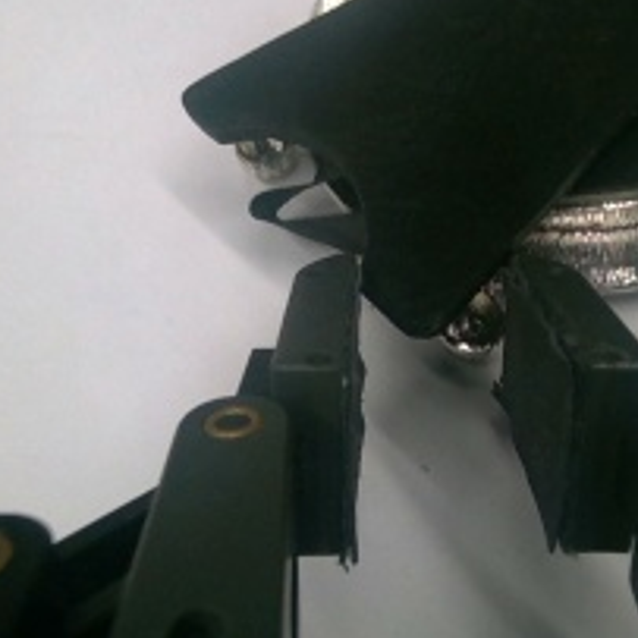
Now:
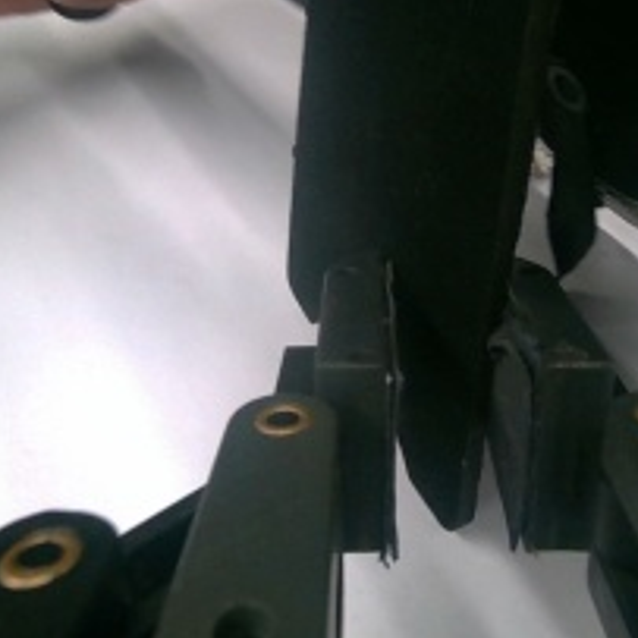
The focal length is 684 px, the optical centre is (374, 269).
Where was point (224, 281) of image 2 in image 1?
[122, 124]
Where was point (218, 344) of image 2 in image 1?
[128, 187]
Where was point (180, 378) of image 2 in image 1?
[91, 228]
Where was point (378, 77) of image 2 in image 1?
moved
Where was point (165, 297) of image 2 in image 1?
[55, 148]
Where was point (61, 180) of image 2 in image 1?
out of view
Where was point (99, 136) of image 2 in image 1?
out of view
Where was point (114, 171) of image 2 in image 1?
out of view
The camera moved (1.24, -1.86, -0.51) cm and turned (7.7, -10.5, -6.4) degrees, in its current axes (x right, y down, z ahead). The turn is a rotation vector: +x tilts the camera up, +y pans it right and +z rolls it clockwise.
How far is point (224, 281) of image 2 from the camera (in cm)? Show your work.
Match in image 1: (122, 124)
Lens distortion: small
With the camera's turn undone = (122, 124) rotated by (-7.7, 10.5, 6.4) degrees = (272, 204)
Disparity in y = 204 - 281 = -77 px
Pixels from centre = 204 - 269 = -65 px
Depth = (focal length * move down - pixels from centre * move ahead) / disparity = (684 * (-1.86) - (-65) * (-0.51)) / (-77) = (-1272.24 - 33.15) / (-77) = -1305.39 / (-77) = 17.0 cm
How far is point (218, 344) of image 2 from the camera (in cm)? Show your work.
Match in image 1: (128, 187)
Lens distortion: small
With the camera's turn undone = (128, 187) rotated by (-7.7, 10.5, 6.4) degrees = (269, 262)
Disparity in y = 262 - 344 = -82 px
Pixels from centre = 262 - 269 = -7 px
Depth = (focal length * move down - pixels from centre * move ahead) / disparity = (684 * (-1.86) - (-7) * (-0.51)) / (-82) = (-1272.24 - 3.57) / (-82) = -1275.81 / (-82) = 15.6 cm
